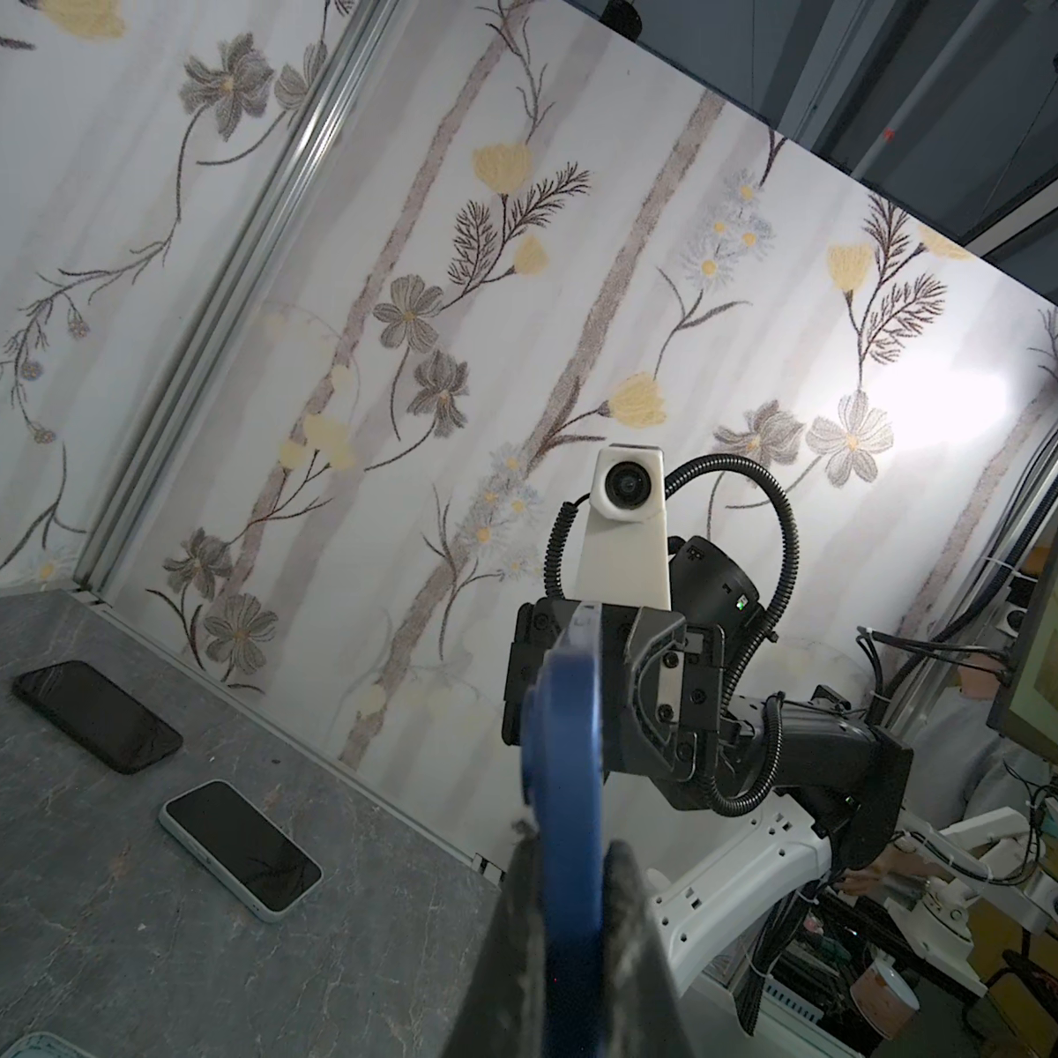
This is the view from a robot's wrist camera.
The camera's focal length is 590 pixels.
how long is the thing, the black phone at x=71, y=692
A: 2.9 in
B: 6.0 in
B

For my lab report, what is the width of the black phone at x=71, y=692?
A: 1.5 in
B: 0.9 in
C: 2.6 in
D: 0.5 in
C

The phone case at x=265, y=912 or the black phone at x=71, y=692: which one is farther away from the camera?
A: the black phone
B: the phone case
A

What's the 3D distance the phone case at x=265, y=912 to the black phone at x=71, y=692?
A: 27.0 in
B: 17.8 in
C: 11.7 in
C

